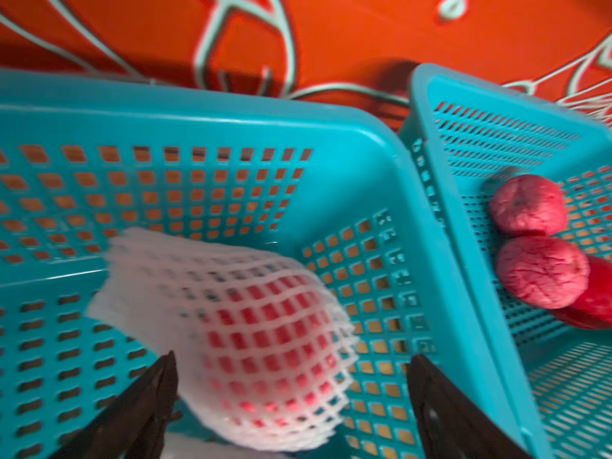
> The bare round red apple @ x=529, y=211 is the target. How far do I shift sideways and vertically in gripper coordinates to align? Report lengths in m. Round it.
right by 0.26 m / down by 0.03 m
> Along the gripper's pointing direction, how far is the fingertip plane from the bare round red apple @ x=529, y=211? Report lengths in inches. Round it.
8 in
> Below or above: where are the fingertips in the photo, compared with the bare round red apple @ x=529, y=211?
below
